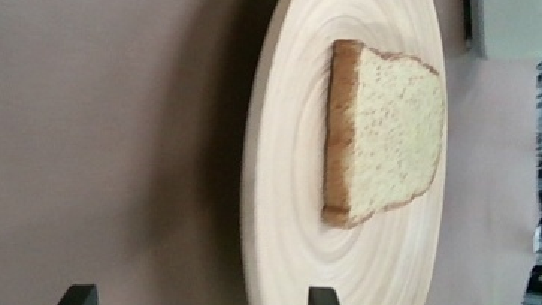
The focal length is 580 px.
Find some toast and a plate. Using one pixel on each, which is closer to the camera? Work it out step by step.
Toast: pixel (384, 132), depth ≈ 38.9 cm
Plate: pixel (279, 201), depth ≈ 31.1 cm
Comparison: 31.1 < 38.9
Answer: plate
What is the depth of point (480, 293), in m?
0.879
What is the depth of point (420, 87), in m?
0.424
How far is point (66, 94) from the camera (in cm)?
21.4
